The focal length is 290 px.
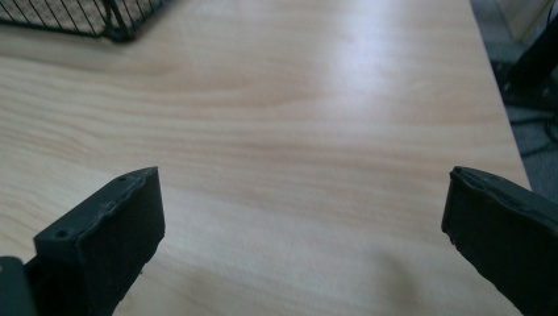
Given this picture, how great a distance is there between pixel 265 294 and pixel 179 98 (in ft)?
0.390

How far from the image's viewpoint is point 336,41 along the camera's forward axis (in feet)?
0.670

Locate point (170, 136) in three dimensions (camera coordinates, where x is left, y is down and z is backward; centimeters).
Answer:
(5.7, -1.1, -15.0)

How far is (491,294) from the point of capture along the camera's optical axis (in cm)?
10.3

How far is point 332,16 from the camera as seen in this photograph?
0.742ft

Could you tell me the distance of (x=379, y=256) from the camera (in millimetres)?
111

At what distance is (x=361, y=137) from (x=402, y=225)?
0.050 metres

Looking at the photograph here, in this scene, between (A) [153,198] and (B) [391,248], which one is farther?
(B) [391,248]

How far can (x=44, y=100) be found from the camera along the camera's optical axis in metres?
0.167

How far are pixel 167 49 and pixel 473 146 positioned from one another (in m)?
0.197

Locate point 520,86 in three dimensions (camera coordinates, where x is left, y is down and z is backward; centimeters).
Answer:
(-110.2, -32.5, -129.2)

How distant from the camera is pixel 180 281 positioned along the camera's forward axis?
0.348ft

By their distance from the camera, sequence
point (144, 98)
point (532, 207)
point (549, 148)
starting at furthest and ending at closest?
1. point (549, 148)
2. point (144, 98)
3. point (532, 207)

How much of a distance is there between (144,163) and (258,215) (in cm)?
6.3

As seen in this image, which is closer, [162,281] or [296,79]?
[162,281]

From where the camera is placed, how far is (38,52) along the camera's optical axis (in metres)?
0.197

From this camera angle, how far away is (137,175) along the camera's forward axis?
0.080m

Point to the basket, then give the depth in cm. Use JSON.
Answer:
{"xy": [123, 29], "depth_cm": 19.2}
